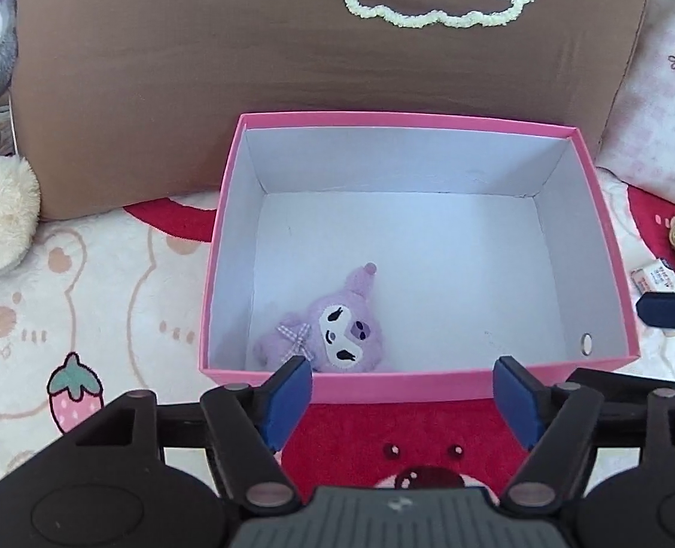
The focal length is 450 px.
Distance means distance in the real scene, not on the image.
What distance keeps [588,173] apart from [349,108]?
20.3cm

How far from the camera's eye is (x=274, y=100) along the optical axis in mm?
339

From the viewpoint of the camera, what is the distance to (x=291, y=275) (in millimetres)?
394

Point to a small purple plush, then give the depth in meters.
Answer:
[334,332], 0.330 meters

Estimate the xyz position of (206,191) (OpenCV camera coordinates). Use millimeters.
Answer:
(-132, -80, 428)

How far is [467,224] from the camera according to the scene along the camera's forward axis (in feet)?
1.351

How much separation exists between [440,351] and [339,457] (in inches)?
4.72

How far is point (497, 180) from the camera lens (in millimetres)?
400

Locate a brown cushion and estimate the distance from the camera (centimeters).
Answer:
(322,30), 30.5 centimeters

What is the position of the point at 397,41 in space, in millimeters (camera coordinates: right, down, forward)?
(41, -177, 306)

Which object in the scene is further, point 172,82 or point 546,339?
point 546,339

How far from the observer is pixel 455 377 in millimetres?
254

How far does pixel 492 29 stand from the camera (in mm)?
288

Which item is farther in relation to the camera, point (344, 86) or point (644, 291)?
point (644, 291)

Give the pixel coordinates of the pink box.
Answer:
[424,386]

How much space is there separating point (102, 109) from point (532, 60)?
1.210ft

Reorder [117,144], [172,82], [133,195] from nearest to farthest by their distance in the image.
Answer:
[172,82]
[117,144]
[133,195]

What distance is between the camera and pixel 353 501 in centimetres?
6.1

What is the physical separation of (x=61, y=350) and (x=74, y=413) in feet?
0.203

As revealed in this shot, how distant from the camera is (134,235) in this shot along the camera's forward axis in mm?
412
